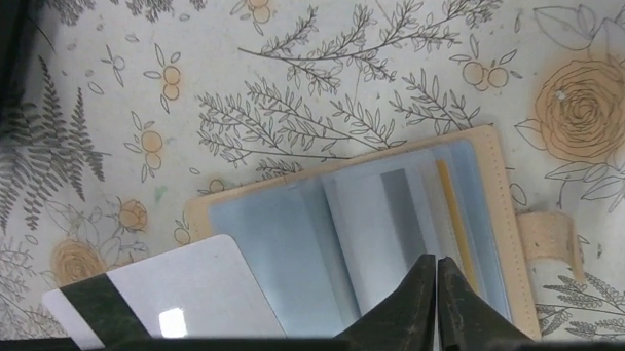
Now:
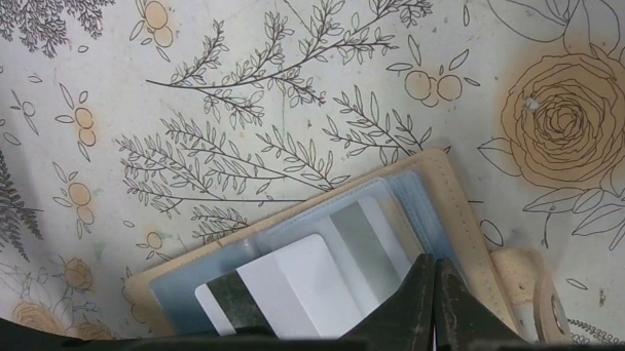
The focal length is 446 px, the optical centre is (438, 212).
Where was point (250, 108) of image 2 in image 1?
[328, 79]
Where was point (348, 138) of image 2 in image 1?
[410, 110]
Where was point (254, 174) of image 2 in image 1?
[322, 134]
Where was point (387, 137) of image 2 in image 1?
[442, 111]
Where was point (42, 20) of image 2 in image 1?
out of view
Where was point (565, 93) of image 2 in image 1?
[586, 89]
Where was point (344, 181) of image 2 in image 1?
[401, 145]
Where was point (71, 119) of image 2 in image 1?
[159, 75]
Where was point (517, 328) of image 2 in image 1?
[529, 276]
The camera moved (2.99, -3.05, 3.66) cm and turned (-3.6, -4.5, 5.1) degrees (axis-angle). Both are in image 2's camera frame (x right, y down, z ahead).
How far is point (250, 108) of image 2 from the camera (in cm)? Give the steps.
Same point in image 1: (328, 79)
Lens distortion: small
Corrected for the turn = (328, 79) rotated by (3.6, 4.5, -5.1) degrees = (350, 59)
Disparity in x = 350 − 250 = 100 px
Pixels from centre = 350 − 438 = -88 px
Depth = (focal length × move right − pixels from centre × move ahead) / disparity = (446 × 2.99 − (-88) × 3.66) / 100 = (1333.54 − (-322.08)) / 100 = 1655.62 / 100 = 16.6 cm
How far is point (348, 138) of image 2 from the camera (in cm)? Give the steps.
Same point in image 1: (410, 110)
Lens distortion: small
Corrected for the turn = (410, 110) rotated by (3.6, 4.5, -5.1) degrees = (435, 82)
Disparity in x = 435 − 348 = 87 px
Pixels from centre = 435 − 438 = -3 px
Depth = (focal length × move right − pixels from centre × move ahead) / disparity = (446 × 2.99 − (-3) × 3.66) / 87 = (1333.54 − (-10.98)) / 87 = 1344.52 / 87 = 15.5 cm
